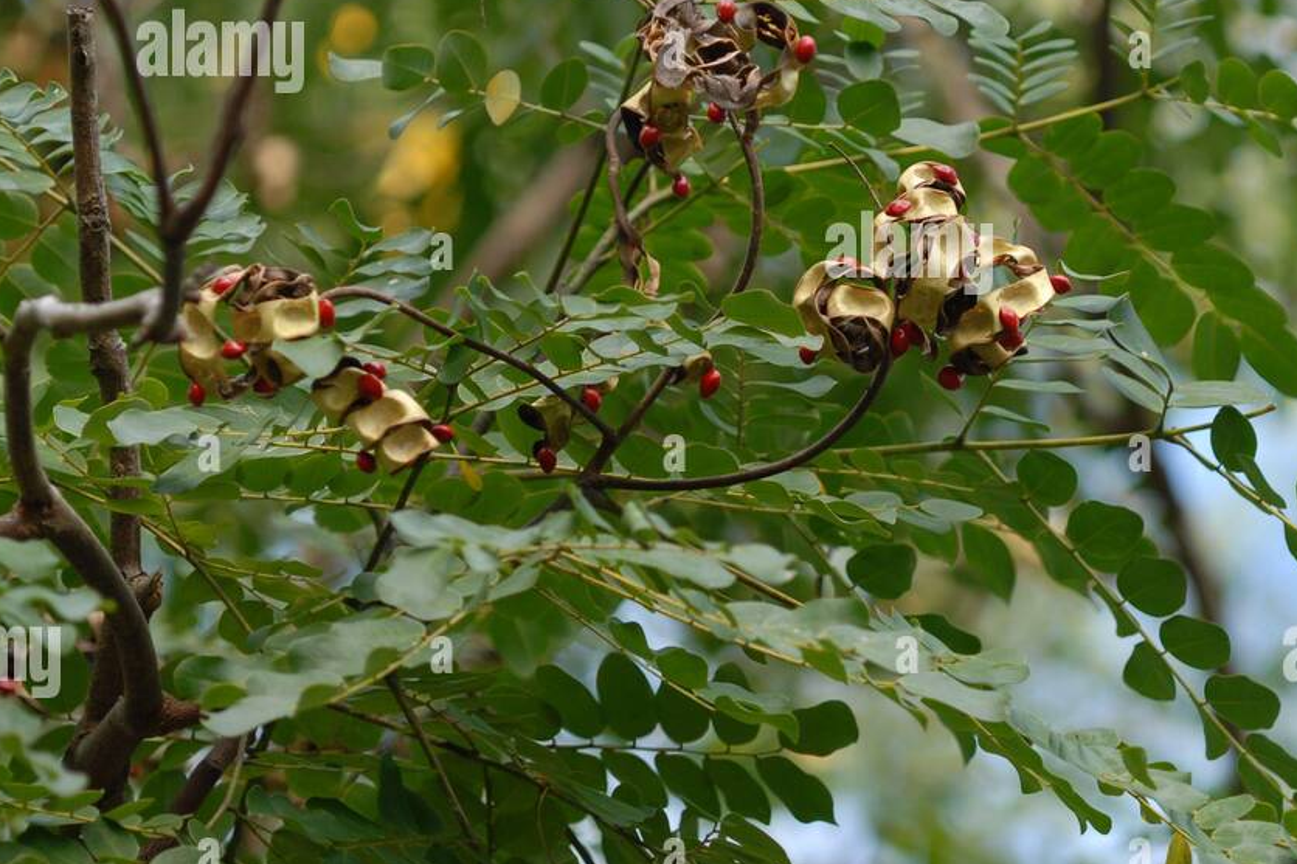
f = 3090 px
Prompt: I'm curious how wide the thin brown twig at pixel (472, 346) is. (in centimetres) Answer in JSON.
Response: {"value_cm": 0.5}

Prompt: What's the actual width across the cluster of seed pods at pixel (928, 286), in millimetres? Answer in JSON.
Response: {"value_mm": 101}

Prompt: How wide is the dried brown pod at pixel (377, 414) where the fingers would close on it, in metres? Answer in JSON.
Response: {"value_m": 0.023}

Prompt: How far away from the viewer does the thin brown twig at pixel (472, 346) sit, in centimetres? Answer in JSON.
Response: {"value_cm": 119.3}

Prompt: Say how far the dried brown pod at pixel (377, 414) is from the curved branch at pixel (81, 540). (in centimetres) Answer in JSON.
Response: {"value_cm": 11.8}

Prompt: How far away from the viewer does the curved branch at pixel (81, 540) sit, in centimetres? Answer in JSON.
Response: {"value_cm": 114.5}

